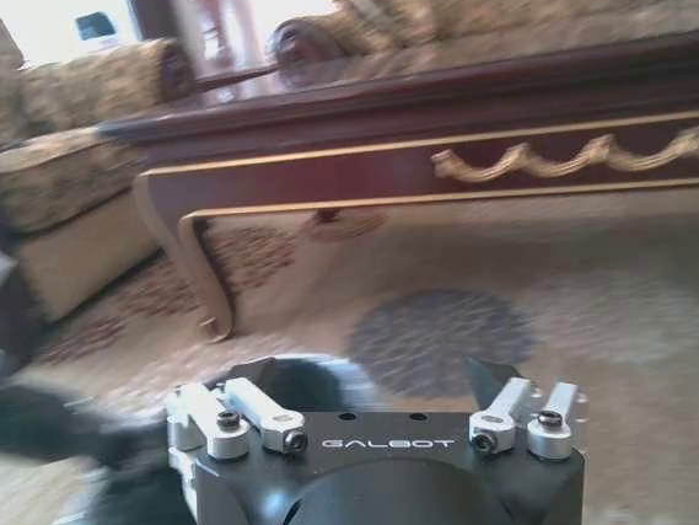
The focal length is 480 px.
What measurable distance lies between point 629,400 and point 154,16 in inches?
118.56

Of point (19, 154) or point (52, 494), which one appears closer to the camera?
point (52, 494)

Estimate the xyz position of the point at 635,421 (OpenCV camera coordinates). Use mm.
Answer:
(418, 231, 697)

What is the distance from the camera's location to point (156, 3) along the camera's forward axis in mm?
2745

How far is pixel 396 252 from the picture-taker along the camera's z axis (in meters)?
1.36

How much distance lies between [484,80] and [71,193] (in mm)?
1066

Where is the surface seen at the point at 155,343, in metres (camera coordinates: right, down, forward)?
(-0.460, 0.192, 1.136)

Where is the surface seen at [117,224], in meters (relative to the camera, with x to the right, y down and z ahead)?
(-0.688, -0.113, 1.417)

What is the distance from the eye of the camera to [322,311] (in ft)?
3.73

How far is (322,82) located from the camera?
795 mm

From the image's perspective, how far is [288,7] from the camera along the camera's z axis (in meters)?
2.68

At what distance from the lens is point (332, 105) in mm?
729

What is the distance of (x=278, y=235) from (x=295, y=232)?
6.0 cm

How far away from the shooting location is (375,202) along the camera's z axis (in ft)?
2.67

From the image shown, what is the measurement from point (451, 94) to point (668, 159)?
0.31 meters

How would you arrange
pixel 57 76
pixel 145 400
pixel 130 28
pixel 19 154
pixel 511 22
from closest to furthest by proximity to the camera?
1. pixel 145 400
2. pixel 19 154
3. pixel 57 76
4. pixel 511 22
5. pixel 130 28

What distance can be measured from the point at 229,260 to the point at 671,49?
1.24m

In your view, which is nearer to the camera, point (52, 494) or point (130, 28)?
point (52, 494)

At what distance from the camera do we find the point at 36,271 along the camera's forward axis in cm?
118.1

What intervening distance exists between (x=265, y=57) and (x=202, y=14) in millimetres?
508

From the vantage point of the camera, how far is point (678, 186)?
0.66 meters

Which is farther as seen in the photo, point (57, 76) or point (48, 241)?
point (57, 76)

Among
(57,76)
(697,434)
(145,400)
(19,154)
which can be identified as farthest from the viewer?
(57,76)
